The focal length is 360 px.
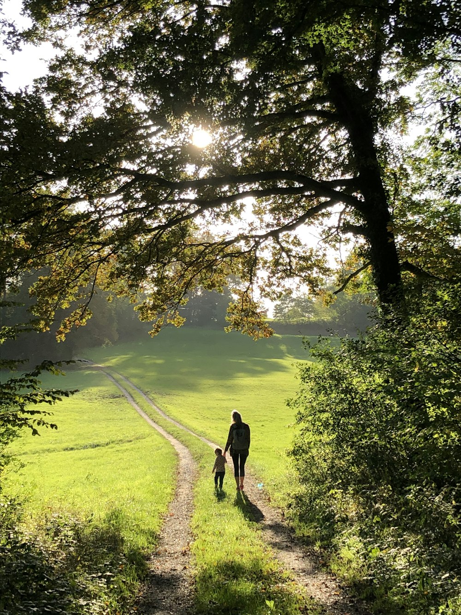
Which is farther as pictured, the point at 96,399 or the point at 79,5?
the point at 96,399

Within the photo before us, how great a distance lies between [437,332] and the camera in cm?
600

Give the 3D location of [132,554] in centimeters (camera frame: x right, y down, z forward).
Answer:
(-185, 466, 682)

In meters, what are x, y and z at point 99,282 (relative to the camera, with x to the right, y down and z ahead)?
(-4.86, -0.92, 13.38)

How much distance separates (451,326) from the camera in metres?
5.80

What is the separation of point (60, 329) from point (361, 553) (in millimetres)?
10498

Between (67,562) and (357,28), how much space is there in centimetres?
1203

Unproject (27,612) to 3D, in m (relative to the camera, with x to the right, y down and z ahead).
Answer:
(-2.34, 3.51, 4.16)

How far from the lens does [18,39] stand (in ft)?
26.2

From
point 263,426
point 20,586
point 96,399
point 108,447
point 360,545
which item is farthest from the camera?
point 96,399

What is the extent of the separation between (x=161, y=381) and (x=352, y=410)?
130ft

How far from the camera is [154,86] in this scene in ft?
26.5

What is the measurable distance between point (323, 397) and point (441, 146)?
7.34 metres

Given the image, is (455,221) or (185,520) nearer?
(455,221)

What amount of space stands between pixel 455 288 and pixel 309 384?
16.0 ft

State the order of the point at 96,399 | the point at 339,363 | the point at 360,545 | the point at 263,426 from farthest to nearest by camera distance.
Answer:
the point at 96,399 → the point at 263,426 → the point at 339,363 → the point at 360,545

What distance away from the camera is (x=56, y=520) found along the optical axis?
759 cm

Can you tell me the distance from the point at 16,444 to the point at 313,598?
25.7m

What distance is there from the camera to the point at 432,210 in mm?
10508

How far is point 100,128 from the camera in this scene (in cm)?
805

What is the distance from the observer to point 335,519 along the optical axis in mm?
7645

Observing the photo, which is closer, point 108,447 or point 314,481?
point 314,481

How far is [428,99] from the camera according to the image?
412 inches
